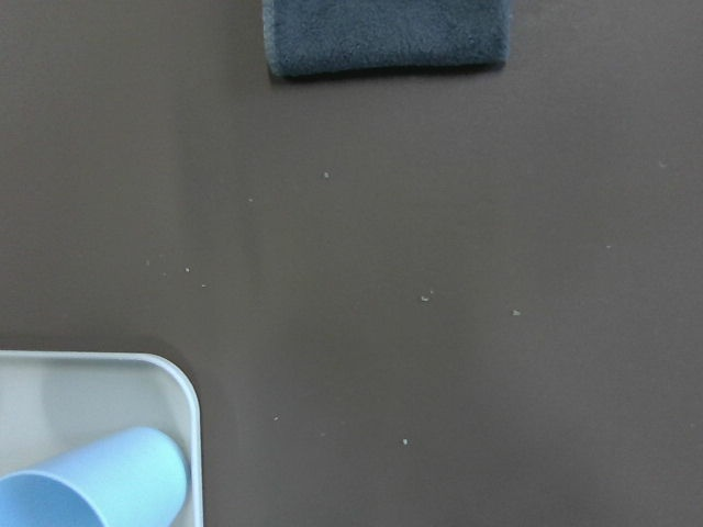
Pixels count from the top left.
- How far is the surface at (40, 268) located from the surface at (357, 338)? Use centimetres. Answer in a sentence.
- As the crow flies, the surface at (40, 268) to the surface at (357, 338) is 19.9 centimetres.
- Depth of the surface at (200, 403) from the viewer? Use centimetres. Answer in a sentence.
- The surface at (200, 403) appears at a camera distance of 29.3 centimetres.
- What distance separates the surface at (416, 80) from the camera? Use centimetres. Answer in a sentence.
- From the lens, the surface at (416, 80) is about 26.4 centimetres away.
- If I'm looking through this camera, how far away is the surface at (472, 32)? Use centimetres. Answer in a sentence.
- Seen from the camera, the surface at (472, 32) lies at a depth of 24.7 centimetres.
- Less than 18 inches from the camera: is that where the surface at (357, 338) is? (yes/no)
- Yes.
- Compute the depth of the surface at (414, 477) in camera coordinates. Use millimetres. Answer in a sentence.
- The estimated depth of the surface at (414, 477) from the camera is 273 millimetres.
